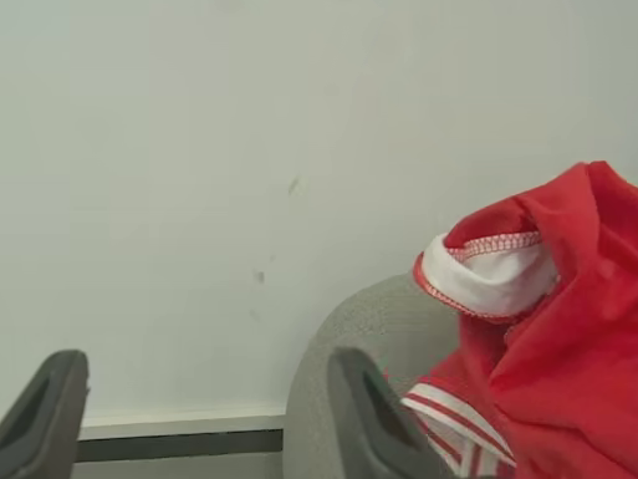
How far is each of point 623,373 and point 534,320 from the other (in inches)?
1.41

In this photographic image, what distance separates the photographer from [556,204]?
25.4cm

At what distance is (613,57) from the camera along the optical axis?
21.61 inches

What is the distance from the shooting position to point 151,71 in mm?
502

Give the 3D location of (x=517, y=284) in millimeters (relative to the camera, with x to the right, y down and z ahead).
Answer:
(80, 19, 259)

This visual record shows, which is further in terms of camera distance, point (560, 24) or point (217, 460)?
point (217, 460)

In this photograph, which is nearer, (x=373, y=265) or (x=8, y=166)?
(x=8, y=166)

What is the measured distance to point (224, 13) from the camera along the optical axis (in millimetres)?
493

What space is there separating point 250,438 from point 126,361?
0.583 feet

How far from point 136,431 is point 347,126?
16.06 inches

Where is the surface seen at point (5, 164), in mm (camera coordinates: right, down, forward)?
(-276, -68, 515)

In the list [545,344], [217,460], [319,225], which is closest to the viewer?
[545,344]

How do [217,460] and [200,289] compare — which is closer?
[200,289]

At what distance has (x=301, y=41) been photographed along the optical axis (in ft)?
1.672

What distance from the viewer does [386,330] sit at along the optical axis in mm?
410

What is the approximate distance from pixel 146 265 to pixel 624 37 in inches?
17.57

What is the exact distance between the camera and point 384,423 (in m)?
0.094

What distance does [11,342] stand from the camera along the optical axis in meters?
0.593

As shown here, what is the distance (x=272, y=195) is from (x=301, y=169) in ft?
0.113

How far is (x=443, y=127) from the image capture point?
0.556 m

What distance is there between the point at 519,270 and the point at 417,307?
172mm

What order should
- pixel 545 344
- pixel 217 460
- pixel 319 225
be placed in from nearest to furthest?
pixel 545 344
pixel 319 225
pixel 217 460

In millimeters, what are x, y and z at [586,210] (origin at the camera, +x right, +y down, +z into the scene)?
(100, -9, 248)
